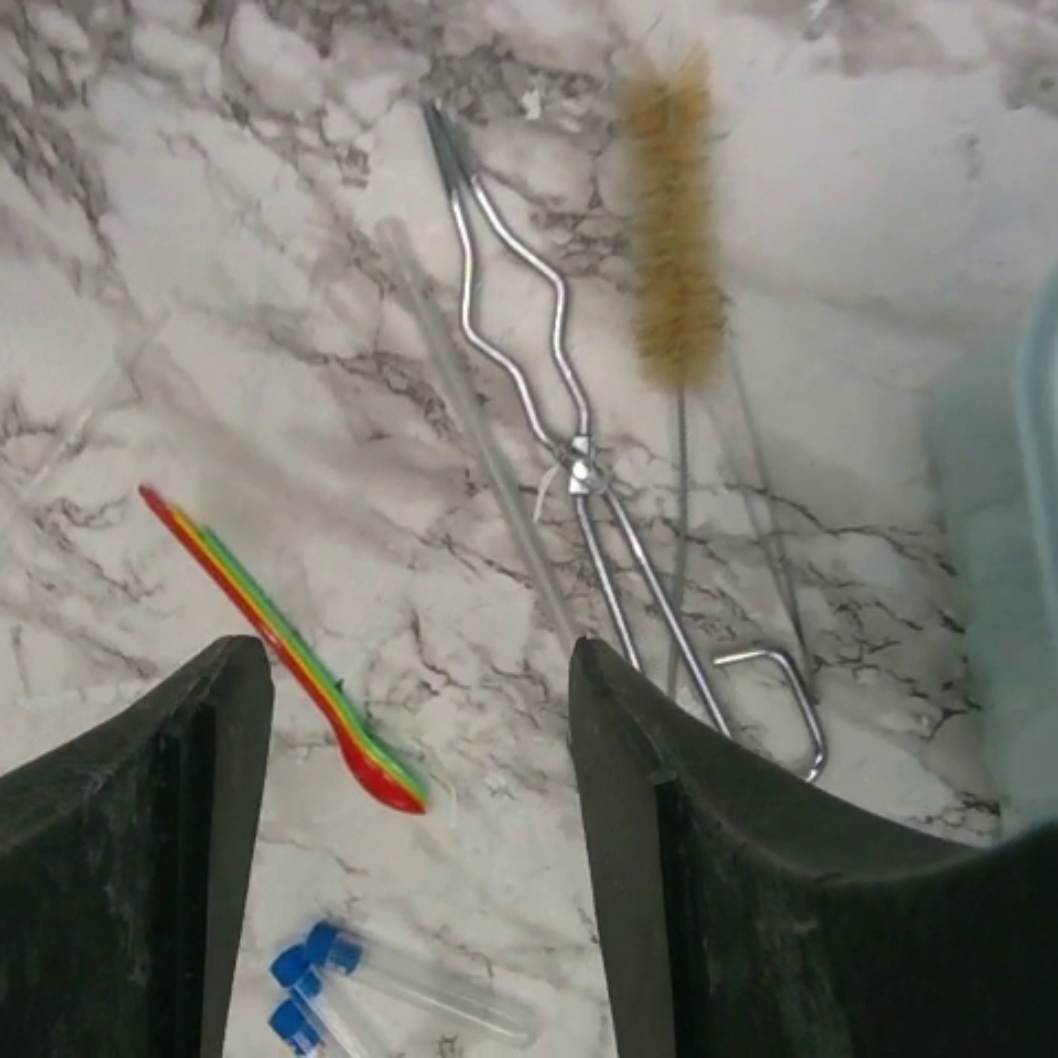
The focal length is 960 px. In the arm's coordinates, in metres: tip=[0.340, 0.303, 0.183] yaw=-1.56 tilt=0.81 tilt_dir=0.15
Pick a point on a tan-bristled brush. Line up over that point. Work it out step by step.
Tan-bristled brush: pixel (673, 221)
Spot straight below the gripper: (511, 557)
Offset right in the image ≈ 0.050 m
Offset up in the image ≈ 0.101 m
Image right, in the arm's axes = (cos(yaw), sin(yaw)) = (cos(-1.56), sin(-1.56)) = (0.011, -1.000)
Image up, in the arm's axes = (-sin(yaw), cos(yaw)) = (1.000, 0.011)
Move = offset right × image right + offset up × image up = 0.050 × (0.011, -1.000) + 0.101 × (1.000, 0.011) = (0.102, -0.049) m
Goal = tip + move = (0.340, 0.303) + (0.102, -0.049) = (0.442, 0.254) m
Length of the move = √(0.102² + (-0.049)²) = 0.113 m
Lined up to begin with (within 0.02 m)? 0.113 ≥ 0.02, so no
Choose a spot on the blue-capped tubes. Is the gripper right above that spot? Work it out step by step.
Blue-capped tubes: pixel (437, 992)
Spot straight below the gripper: (511, 557)
Offset right in the image ≈ -0.028 m
Offset up in the image ≈ -0.154 m
Image right, in the arm's axes = (cos(yaw), sin(yaw)) = (cos(-1.56), sin(-1.56)) = (0.011, -1.000)
Image up, in the arm's axes = (-sin(yaw), cos(yaw)) = (1.000, 0.011)
Move = offset right × image right + offset up × image up = -0.028 × (0.011, -1.000) + (-0.154) × (1.000, 0.011) = (-0.154, 0.026) m
Goal = tip + move = (0.340, 0.303) + (-0.154, 0.026) = (0.186, 0.329) m
Length of the move = √((-0.154)² + 0.026²) = 0.156 m
Lined up (within 0.02 m)? 0.156 ≥ 0.02, so no
